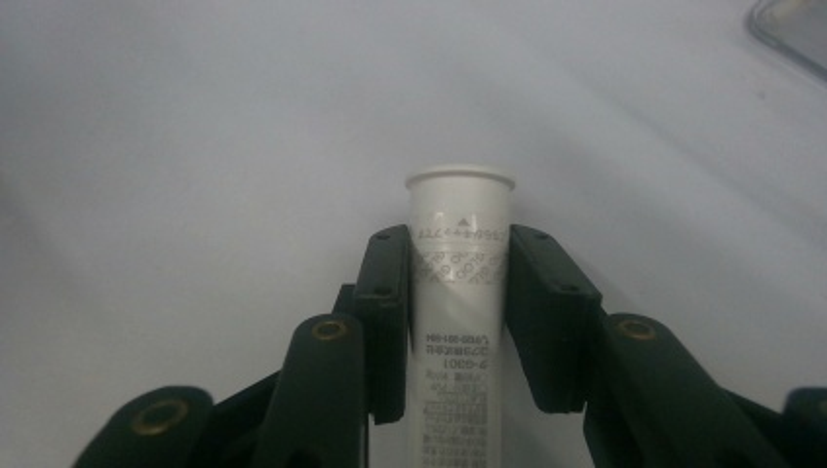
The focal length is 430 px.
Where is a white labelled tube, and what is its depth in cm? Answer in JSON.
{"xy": [461, 293], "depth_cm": 8.3}
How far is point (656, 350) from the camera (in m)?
0.06
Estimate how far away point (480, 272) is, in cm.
8.9
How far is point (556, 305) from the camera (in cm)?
7.1
